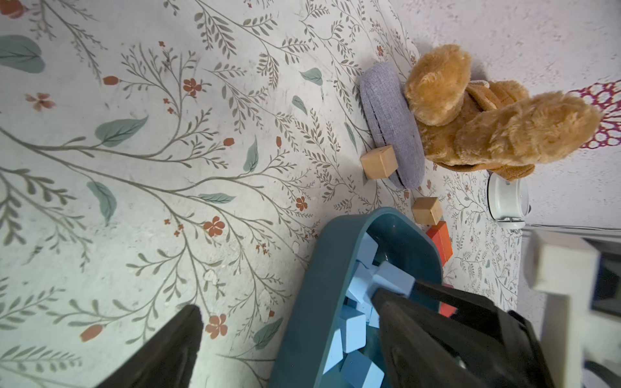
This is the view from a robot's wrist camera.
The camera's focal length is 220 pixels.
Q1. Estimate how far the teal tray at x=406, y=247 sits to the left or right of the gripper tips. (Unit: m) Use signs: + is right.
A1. 0.133

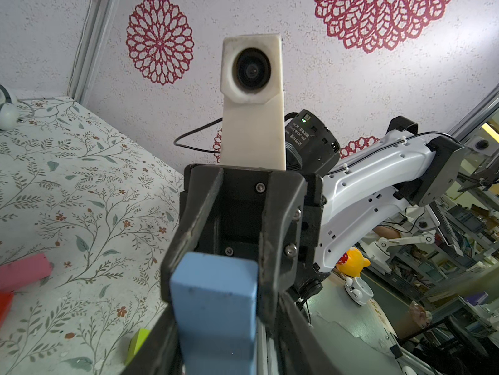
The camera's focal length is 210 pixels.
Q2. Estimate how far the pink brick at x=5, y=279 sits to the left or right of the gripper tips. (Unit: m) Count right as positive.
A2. -0.272

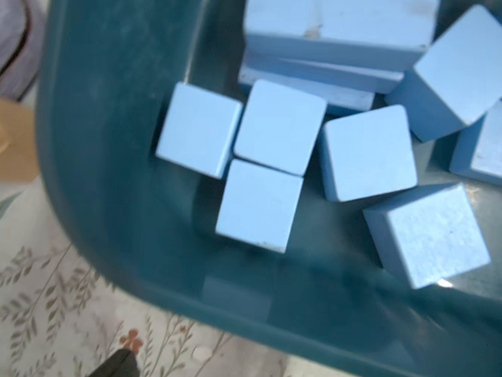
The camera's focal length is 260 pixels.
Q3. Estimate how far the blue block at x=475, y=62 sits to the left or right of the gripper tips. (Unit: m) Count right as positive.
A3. 0.077

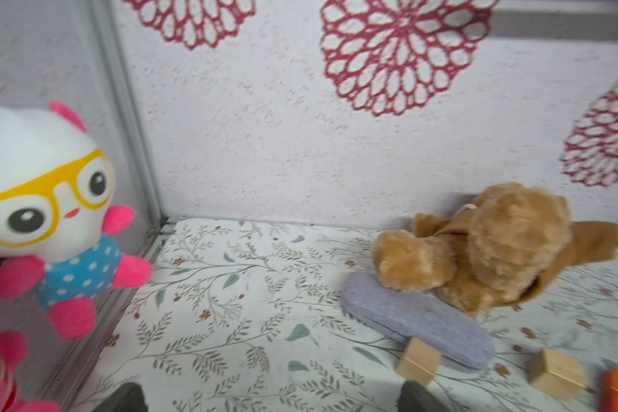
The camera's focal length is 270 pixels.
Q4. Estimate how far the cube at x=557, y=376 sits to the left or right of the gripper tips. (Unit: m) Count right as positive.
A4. 0.261

